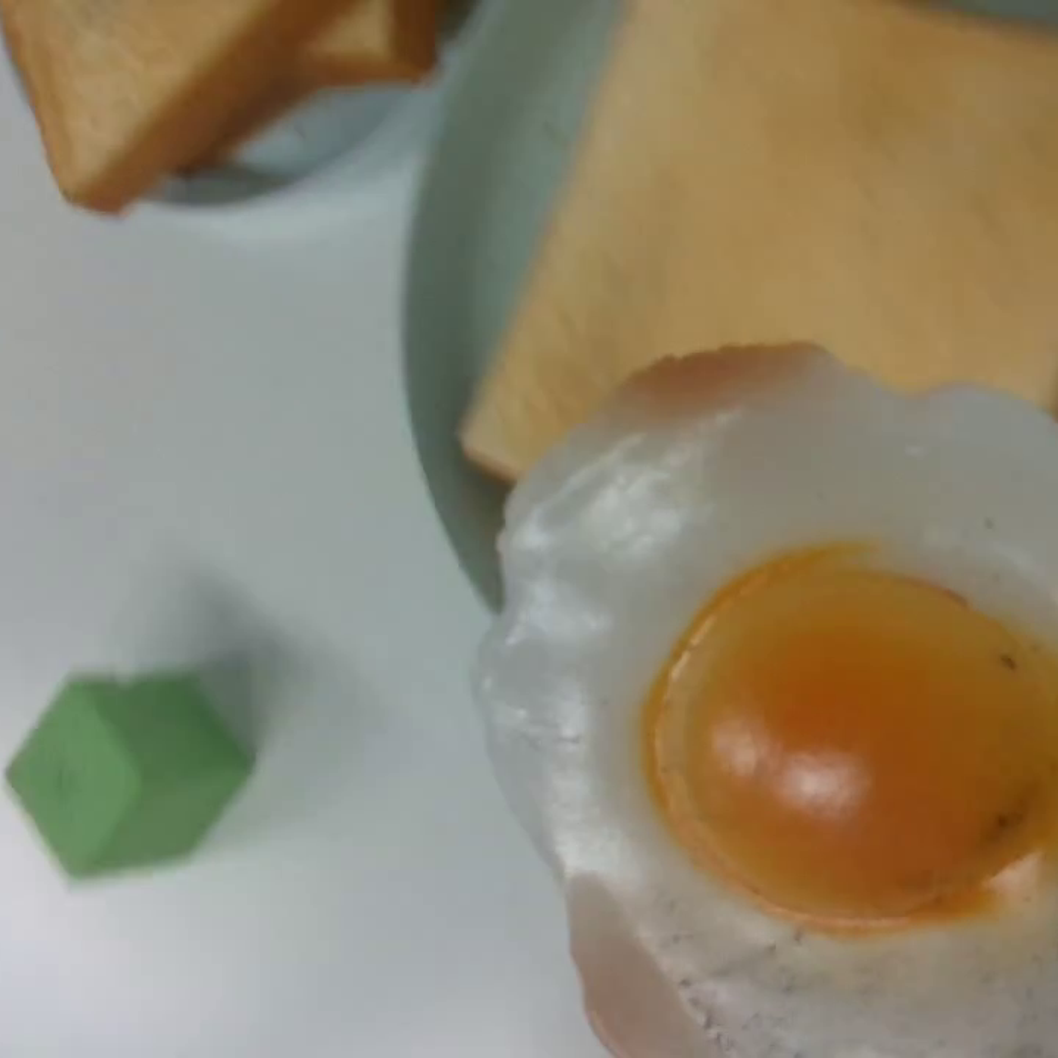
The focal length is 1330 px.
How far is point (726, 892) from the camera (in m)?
0.116
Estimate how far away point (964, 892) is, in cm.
11.0
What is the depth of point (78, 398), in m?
0.367
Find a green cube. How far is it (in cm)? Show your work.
Pixel: (130, 766)
Edge pixels: (67, 682), (184, 853)
Apparent size = √((184 − 67)² + (853 − 682)²) = 207 px
Physical size ≈ 5.1 cm
Depth = focal length × physical size ÷ apparent size = 1330 × 5.1 ÷ 207 = 32.8 cm
